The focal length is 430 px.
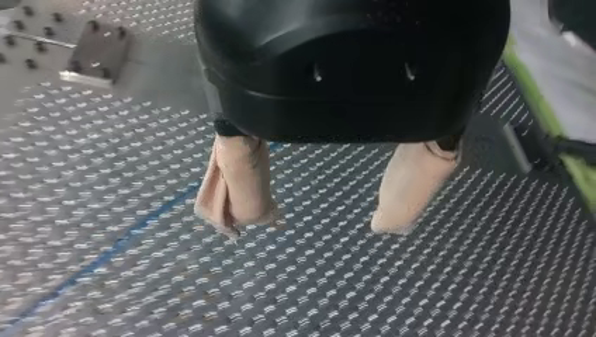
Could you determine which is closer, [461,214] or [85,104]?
[85,104]

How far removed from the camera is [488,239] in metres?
0.520

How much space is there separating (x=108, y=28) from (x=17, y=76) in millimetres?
128

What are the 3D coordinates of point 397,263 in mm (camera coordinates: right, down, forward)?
(99, 86, 451)

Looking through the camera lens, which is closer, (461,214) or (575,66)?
(461,214)

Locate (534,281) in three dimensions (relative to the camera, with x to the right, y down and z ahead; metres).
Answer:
(0.271, 0.117, 0.501)

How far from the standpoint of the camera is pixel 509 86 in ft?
2.608

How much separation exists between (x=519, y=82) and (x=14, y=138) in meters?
0.817

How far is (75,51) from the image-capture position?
47.8 centimetres

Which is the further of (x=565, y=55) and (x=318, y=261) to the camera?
(x=565, y=55)

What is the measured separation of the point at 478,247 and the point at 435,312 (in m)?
0.121

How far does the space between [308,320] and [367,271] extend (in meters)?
0.087

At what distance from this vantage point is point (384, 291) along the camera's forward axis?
16.66 inches

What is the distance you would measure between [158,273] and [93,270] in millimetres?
49

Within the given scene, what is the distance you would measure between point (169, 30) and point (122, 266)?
34.9 centimetres

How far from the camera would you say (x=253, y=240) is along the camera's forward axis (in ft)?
1.344

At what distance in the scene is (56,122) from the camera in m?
0.420

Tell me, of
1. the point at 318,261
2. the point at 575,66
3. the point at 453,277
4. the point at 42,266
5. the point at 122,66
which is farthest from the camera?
the point at 575,66

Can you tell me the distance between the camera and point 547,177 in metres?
0.646

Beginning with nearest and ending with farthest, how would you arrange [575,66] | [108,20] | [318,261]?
[318,261]
[108,20]
[575,66]

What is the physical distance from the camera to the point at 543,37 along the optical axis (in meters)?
1.025

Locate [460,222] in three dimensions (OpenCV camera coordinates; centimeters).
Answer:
(19.2, 5.0, 52.3)

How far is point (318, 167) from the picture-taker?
50.0cm
